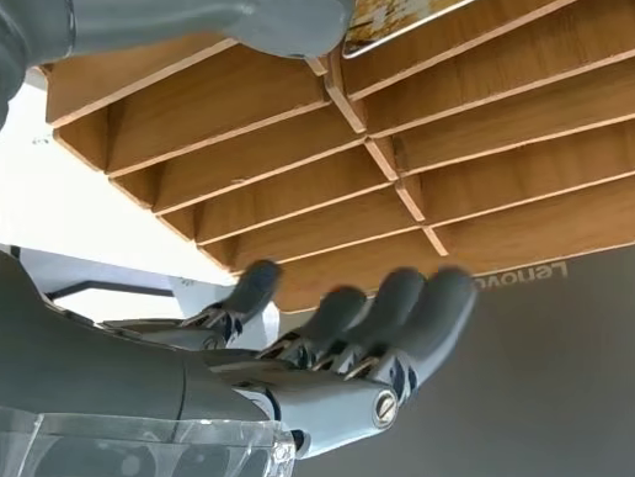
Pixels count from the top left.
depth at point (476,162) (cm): 20.9
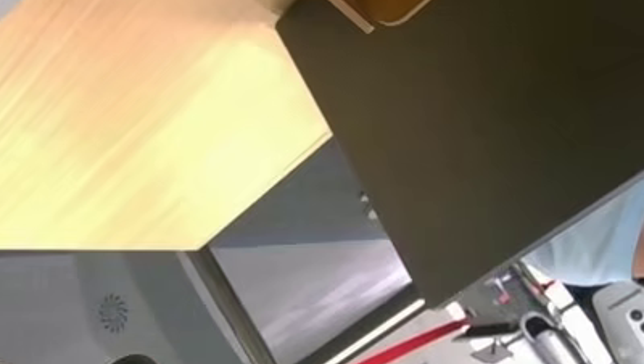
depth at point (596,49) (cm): 35.5
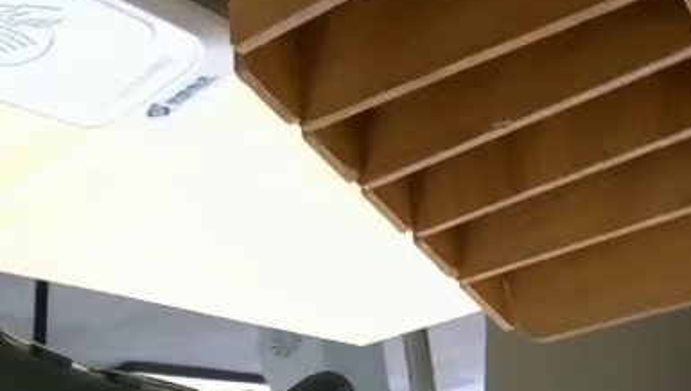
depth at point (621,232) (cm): 21.8
